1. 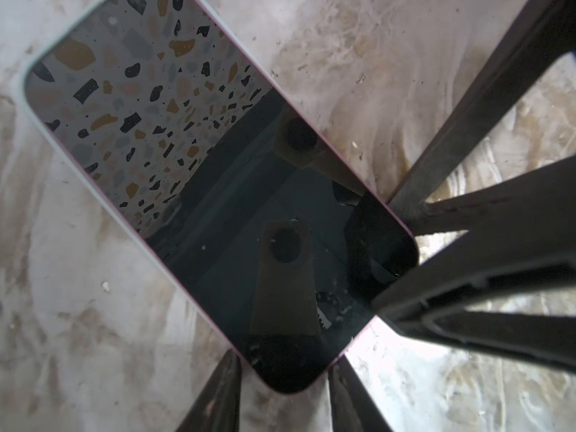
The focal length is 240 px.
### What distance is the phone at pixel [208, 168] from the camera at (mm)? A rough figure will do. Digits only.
98

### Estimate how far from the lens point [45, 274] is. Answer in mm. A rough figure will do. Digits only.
94

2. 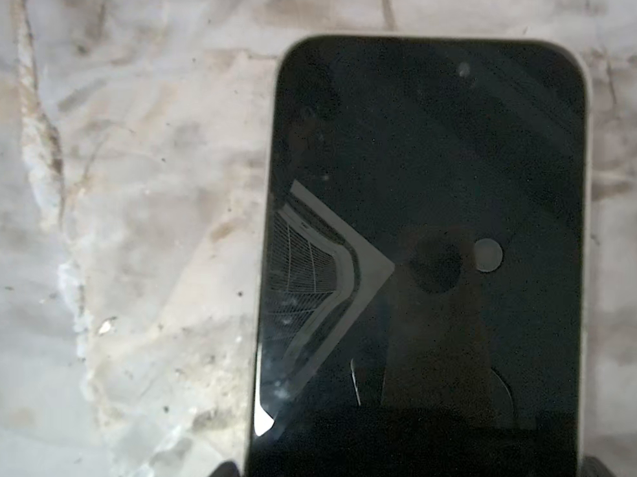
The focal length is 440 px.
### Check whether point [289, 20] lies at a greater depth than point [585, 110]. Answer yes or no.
Yes

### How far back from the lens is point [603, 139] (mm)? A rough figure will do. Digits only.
91

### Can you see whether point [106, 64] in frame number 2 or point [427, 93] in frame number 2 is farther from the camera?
point [106, 64] in frame number 2

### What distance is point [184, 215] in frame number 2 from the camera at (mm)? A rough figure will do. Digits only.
118

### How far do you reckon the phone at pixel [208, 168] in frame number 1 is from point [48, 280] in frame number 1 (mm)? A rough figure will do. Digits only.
74

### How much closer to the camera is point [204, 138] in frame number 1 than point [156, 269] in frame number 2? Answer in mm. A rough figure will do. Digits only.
20

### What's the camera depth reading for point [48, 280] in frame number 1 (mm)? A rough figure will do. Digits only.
93

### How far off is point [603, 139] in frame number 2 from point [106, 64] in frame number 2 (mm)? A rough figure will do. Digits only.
127

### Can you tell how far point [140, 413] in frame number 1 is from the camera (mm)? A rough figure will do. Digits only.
92

